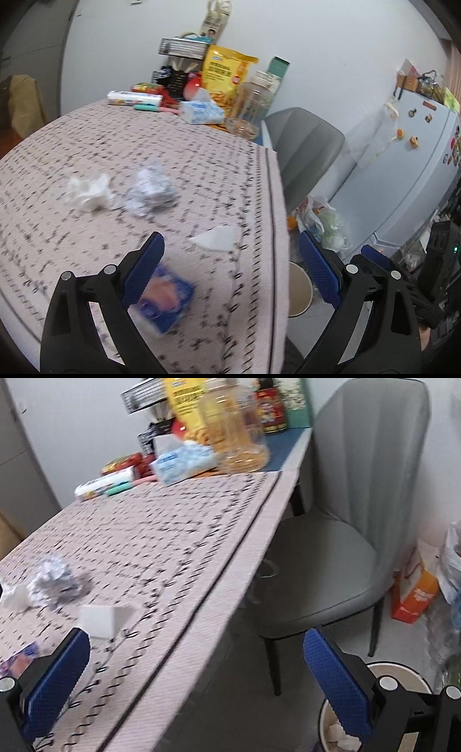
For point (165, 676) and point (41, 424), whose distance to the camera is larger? Comparing point (165, 676) with point (41, 424), the object at greater depth is point (41, 424).
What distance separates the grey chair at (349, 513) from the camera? The camera is separated from the grey chair at (349, 513) by 80.6 cm.
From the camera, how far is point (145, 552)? Point (145, 552) appears at a camera distance of 37.6 cm.
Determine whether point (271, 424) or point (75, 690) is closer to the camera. Between point (75, 690) and point (271, 424), the nearer to the camera turns out to be point (75, 690).
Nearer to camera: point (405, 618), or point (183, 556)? Between point (183, 556) and point (405, 618), the nearer to the camera turns out to be point (183, 556).
